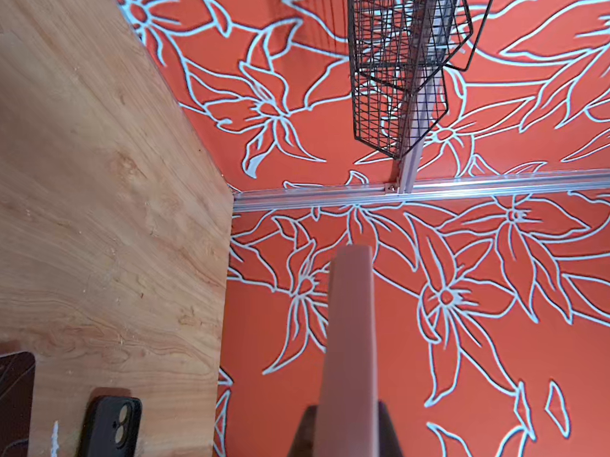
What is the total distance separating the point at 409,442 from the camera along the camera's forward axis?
2.244 ft

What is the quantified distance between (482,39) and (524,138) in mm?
283

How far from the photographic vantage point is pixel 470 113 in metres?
0.634

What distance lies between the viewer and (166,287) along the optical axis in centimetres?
52.1

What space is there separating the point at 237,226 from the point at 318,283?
23.7 centimetres

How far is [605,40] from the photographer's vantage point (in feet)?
1.619

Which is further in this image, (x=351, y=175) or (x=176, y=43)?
(x=351, y=175)

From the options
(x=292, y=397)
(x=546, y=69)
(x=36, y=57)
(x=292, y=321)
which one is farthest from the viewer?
(x=292, y=321)

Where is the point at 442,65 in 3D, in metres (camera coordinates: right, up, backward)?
(0.187, 0.207, -0.480)

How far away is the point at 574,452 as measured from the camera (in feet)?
2.084

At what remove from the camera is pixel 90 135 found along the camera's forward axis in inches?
15.11

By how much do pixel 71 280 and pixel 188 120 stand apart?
336mm

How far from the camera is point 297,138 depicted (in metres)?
0.712

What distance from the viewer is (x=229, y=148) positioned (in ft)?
2.415

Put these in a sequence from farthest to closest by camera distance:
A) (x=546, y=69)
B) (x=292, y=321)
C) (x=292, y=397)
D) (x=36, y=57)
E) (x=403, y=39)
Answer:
(x=292, y=321), (x=292, y=397), (x=546, y=69), (x=403, y=39), (x=36, y=57)

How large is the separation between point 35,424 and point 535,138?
0.831 metres

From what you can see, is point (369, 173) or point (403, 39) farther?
point (369, 173)

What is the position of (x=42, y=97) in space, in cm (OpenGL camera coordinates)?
(-21.9, 10.4, -32.6)

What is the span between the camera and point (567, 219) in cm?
79.2

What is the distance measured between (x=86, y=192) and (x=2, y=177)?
0.283ft

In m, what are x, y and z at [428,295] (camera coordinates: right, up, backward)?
(0.266, -0.133, -0.776)

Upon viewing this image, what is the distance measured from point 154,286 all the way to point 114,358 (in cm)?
10.3

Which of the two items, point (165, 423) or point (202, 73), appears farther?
point (202, 73)
